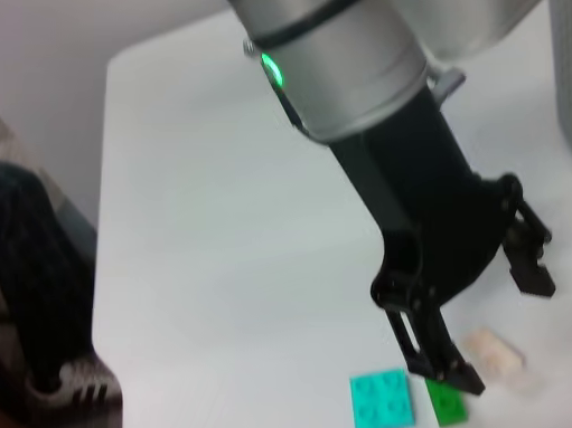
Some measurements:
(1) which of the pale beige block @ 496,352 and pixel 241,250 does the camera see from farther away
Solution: Pixel 241,250.
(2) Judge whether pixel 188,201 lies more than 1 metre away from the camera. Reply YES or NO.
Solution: NO.
